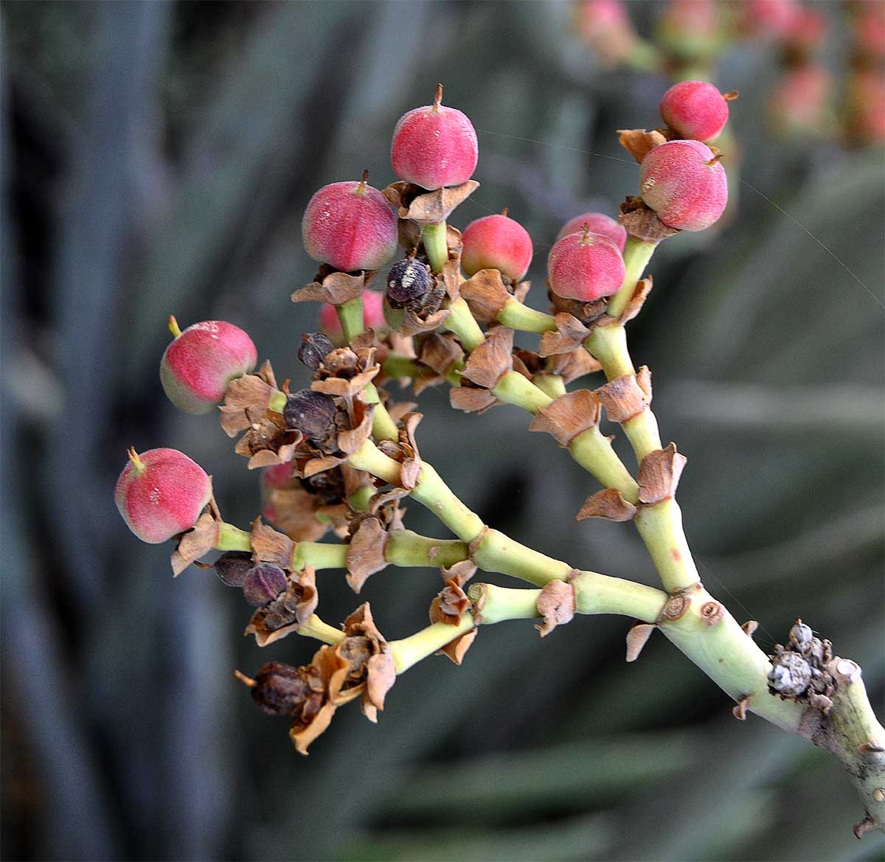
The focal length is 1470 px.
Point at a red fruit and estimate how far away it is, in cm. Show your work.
Location: (434, 146)
Edges: (436, 85), (436, 188)
Size in pixels = 188 - 85 = 103 px
Physical size: about 1.1 cm
Depth = focal length * physical size / size in pixels = 1470 * 1.1 / 103 = 15.7 cm
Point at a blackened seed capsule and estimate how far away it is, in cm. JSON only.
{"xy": [279, 689], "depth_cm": 15.4}
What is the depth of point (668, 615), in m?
0.152
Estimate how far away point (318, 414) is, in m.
0.151
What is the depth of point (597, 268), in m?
0.156
